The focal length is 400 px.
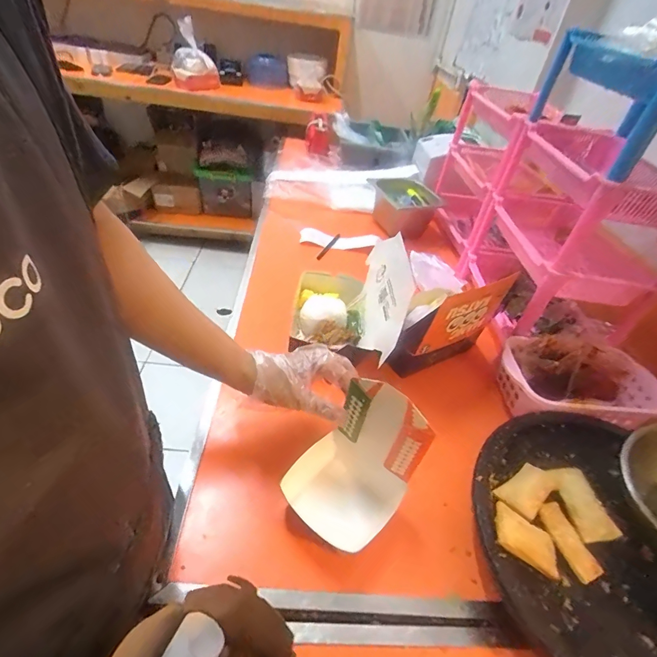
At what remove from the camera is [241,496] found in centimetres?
52.6

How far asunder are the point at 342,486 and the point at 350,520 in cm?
5.6

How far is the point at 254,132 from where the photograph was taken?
208.6cm

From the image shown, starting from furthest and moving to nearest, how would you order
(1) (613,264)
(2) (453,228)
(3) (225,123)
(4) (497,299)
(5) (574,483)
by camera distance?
(3) (225,123) > (2) (453,228) > (1) (613,264) > (4) (497,299) > (5) (574,483)

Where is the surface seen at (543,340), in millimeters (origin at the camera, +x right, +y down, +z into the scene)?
(353, 20, 656)

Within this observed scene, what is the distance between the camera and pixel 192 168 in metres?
2.277

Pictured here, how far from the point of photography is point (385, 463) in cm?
47.5

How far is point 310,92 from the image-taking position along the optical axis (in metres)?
1.903

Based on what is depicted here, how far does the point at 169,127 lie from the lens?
2202mm

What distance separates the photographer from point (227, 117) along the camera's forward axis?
2108mm

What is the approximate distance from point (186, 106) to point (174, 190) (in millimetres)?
445

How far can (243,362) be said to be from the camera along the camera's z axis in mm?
466

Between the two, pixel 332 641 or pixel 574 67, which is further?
pixel 574 67

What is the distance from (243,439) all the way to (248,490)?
67 mm

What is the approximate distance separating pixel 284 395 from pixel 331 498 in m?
0.137

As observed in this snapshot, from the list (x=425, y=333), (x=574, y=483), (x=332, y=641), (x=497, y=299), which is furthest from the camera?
(x=497, y=299)

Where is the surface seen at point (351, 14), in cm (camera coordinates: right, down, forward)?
(11.1, -155.1, 197.0)

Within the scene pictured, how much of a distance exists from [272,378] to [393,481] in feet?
0.637

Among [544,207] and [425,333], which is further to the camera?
[544,207]

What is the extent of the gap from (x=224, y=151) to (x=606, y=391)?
2125mm

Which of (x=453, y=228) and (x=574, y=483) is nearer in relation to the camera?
(x=574, y=483)

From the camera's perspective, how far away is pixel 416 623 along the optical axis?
40.7 centimetres

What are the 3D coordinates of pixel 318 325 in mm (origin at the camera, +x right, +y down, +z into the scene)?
(-17, -6, 688)
